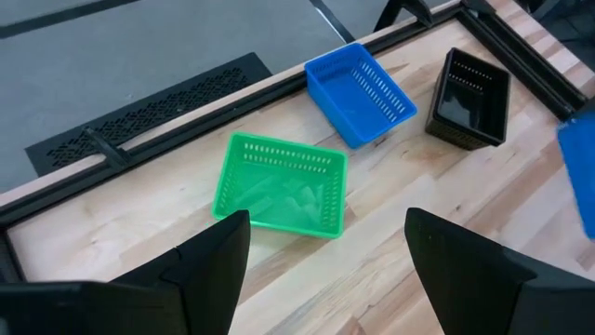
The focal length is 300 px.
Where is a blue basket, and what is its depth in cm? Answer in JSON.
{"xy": [364, 103], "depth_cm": 51.5}
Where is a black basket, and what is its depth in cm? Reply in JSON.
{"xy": [469, 100], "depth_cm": 55.4}
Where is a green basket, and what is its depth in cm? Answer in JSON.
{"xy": [284, 177], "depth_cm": 43.8}
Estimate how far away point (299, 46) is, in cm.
170.1
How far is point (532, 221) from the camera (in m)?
0.485
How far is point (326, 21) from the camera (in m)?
1.818
